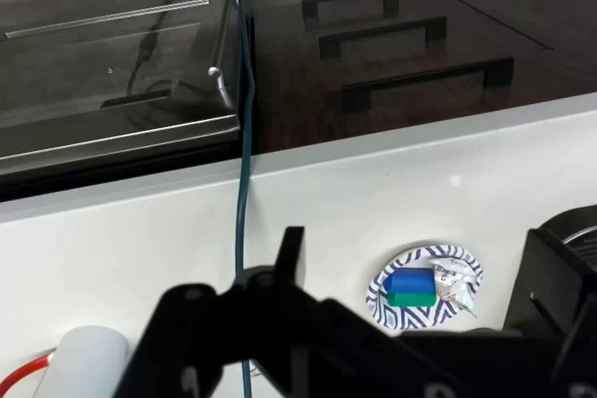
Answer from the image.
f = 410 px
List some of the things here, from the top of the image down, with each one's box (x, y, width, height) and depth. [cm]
1. blue patterned plate: [365, 245, 118, 84]; 53.7 cm
2. white plastic wrapper: [430, 257, 47, 59]; 48.8 cm
3. blue block: [383, 268, 53, 25]; 50.3 cm
4. green block: [387, 292, 50, 15]; 51.5 cm
5. white cylinder: [34, 326, 94, 72]; 45.3 cm

